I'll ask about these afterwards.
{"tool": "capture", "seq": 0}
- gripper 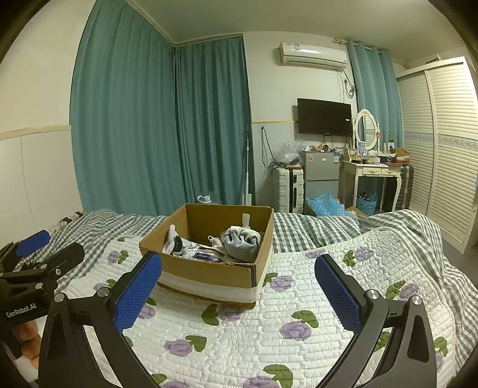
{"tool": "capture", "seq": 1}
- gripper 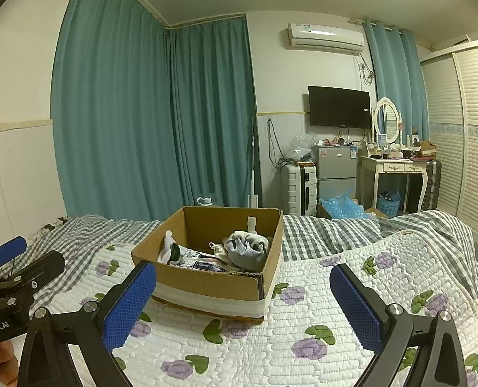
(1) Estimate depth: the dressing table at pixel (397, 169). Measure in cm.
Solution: Roughly 153.8cm from the viewpoint.
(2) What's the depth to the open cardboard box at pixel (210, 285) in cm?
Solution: Close to 23.8cm.
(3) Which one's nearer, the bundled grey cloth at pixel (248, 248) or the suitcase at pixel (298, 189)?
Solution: Pretty sure it's the bundled grey cloth.
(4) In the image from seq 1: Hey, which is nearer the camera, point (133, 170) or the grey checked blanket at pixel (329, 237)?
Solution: the grey checked blanket at pixel (329, 237)
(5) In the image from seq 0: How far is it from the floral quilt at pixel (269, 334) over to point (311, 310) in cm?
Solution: Approximately 8.0cm.
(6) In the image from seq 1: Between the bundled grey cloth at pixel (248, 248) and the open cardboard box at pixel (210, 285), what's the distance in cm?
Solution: Around 8.0cm.
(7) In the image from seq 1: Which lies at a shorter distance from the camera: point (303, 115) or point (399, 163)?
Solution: Point (399, 163) is the nearer one.
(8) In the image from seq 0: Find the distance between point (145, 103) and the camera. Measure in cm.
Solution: Approximately 131.9cm.
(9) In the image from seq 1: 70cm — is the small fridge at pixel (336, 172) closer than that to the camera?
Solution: no
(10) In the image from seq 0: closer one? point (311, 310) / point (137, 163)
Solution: Closer: point (311, 310)
